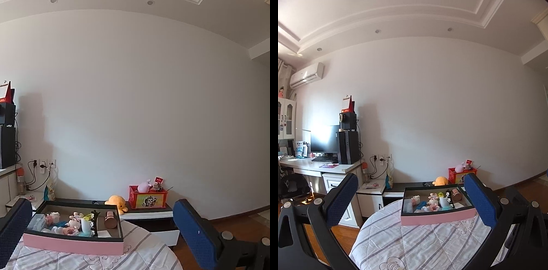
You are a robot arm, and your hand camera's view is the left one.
Using depth, how far is the red box located at <147, 197> from the point at <54, 164> (feet)? Round it. Answer in a sentence.
=> As the crow flies, the red box located at <147, 197> to the point at <54, 164> is 3 ft.
So how far away from us is the red box located at <147, 197> in this picture (feet)? Round it. Answer in a sentence.
=> The depth at the red box located at <147, 197> is 5 ft.
distance camera the low black-topped cabinet located at <148, 211>
Measure in feet. Round it. Answer in a sentence.
=> The camera's distance to the low black-topped cabinet located at <148, 211> comes out to 4 ft.
How far is it from the low black-topped cabinet located at <148, 211> over to the point at <30, 61> (feet)? Round it. Answer in a sentence.
=> The point at <30, 61> lies at a distance from the low black-topped cabinet located at <148, 211> of about 6 ft.
